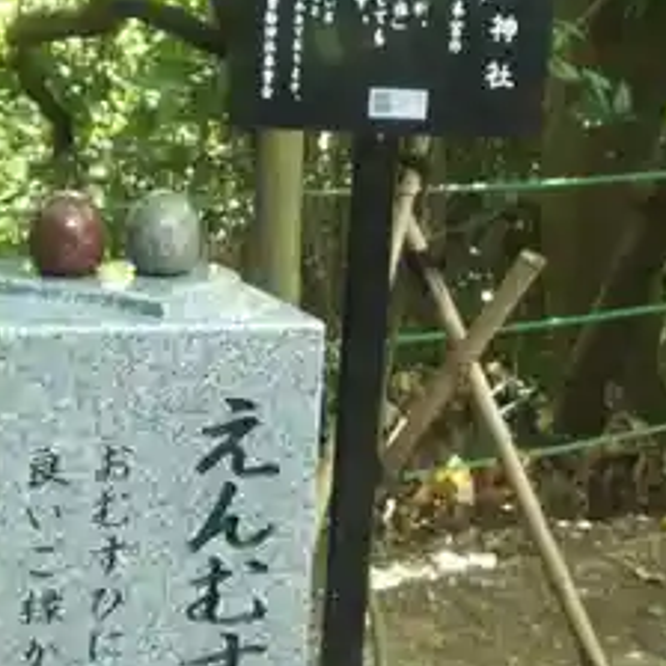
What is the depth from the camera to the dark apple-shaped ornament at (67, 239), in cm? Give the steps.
Edge pixels: (67, 190), (67, 278)
True size across the view ≈ 12.3 cm
Apparent size = 278 - 190 = 88 px
Focal length ≈ 1490 px
Depth = focal length * true size / apparent size = 1490 * 12.3 / 88 = 208.3 cm
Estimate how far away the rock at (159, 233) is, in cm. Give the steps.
Edge pixels: (164, 189), (164, 277)
True size across the view ≈ 12.4 cm
Apparent size = 277 - 189 = 88 px
Depth = focal length * true size / apparent size = 1490 * 12.4 / 88 = 210.0 cm
